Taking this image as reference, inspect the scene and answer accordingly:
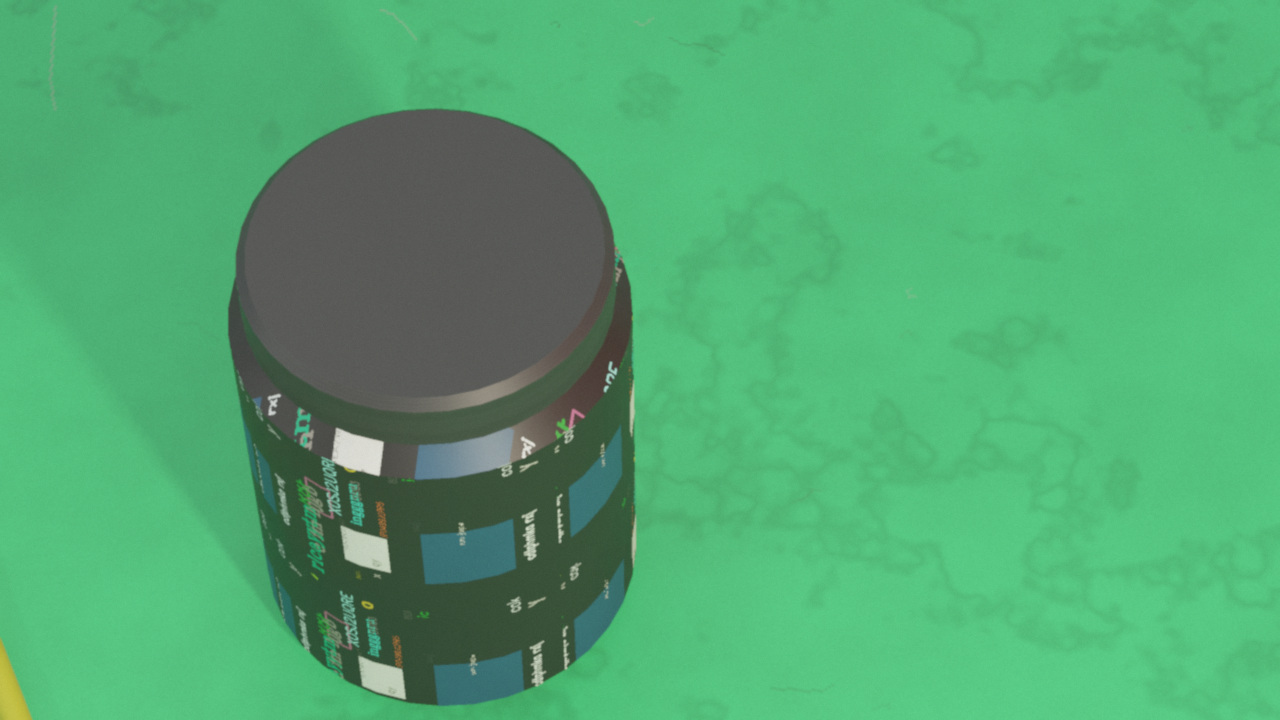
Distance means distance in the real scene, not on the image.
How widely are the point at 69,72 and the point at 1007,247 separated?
230mm

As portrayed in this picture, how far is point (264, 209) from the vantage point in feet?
2.358

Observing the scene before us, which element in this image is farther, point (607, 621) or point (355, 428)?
point (607, 621)

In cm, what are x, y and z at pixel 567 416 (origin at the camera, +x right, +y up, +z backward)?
(-1.4, -1.1, -71.2)

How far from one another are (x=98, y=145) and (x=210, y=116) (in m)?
0.028

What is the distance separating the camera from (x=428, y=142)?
0.728 meters

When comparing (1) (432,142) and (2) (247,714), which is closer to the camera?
(1) (432,142)

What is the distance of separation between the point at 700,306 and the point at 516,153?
0.128 m

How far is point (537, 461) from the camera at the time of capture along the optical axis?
2.337ft

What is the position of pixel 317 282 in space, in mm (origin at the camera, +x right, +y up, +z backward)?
(-62, 15, -708)

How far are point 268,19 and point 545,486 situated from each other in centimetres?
21.8

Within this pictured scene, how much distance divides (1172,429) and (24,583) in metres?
0.258

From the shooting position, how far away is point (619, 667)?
789mm

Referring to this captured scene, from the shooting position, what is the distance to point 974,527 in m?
0.809

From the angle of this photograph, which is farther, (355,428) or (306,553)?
(306,553)

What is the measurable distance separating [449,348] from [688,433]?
13.5cm

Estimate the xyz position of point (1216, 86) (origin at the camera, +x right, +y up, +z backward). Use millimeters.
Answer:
(139, 66, -881)

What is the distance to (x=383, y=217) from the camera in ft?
2.353

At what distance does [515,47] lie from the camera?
0.890 m

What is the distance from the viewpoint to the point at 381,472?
706 mm

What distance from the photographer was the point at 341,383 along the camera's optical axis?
0.694m
